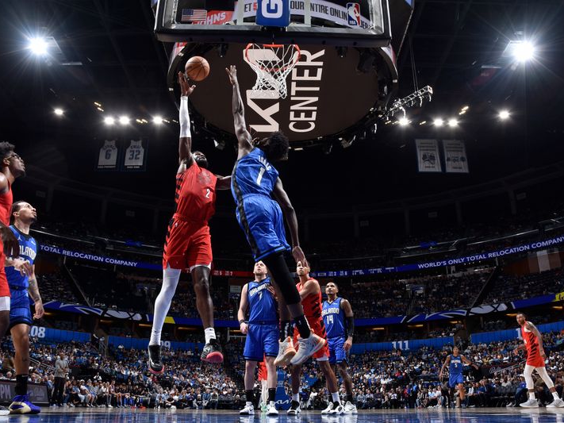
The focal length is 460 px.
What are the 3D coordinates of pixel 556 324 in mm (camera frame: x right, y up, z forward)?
(15774, -6520, 26051)

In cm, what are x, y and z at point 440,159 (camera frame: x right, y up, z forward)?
(878, 290, 2517)

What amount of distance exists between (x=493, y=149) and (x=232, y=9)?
25806mm

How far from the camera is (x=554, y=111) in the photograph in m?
24.9

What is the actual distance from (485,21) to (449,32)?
1.33m

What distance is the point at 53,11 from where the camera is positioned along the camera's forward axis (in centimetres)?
1757

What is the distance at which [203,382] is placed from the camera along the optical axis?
24.1m

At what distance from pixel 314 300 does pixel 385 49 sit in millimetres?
6922

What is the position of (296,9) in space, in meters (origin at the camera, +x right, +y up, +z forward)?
(0.21, 2.97, 6.71)

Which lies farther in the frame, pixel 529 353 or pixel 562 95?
pixel 562 95

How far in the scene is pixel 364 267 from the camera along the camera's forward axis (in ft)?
117

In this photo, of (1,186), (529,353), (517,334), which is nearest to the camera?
(1,186)

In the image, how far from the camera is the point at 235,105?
15.5 ft

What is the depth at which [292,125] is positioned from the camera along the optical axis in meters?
14.4

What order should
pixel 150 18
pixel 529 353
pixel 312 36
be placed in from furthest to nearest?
pixel 150 18
pixel 529 353
pixel 312 36

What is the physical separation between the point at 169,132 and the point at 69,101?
5288 millimetres

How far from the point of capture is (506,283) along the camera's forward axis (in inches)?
1242

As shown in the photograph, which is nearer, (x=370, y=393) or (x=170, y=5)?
(x=170, y=5)

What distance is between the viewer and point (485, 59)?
1982 cm

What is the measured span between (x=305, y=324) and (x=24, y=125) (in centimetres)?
2743

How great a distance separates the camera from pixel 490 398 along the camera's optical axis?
16.1 meters

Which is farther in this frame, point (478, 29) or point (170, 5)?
point (478, 29)

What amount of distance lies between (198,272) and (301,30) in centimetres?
336
